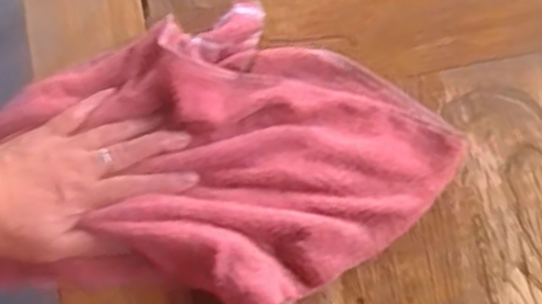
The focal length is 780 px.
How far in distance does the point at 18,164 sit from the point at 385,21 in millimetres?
349

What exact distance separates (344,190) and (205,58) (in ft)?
0.551

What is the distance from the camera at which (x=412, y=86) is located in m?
0.701

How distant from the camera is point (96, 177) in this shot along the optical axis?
64.3cm

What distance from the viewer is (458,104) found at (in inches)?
27.35

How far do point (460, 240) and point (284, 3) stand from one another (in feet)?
0.890

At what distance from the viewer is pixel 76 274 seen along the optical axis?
0.642m

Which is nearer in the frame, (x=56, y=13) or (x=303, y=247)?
(x=303, y=247)

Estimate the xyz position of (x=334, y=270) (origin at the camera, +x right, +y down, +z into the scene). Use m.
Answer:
(0.052, 0.097, 0.637)

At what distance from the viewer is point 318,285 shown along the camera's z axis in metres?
0.638

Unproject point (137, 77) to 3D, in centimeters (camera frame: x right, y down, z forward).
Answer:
(-11.6, -6.5, 68.0)

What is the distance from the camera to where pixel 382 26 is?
28.39 inches

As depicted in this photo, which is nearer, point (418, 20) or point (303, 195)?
point (303, 195)

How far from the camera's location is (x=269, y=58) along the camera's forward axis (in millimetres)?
686

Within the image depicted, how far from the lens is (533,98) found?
2.283 feet

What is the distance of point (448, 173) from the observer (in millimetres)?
665

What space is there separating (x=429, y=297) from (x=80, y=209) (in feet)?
0.964

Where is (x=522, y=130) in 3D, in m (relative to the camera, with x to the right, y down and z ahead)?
(0.224, -0.020, 0.688)

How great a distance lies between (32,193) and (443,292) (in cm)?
34.2

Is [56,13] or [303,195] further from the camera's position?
[56,13]

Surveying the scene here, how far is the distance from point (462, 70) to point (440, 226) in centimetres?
14.8
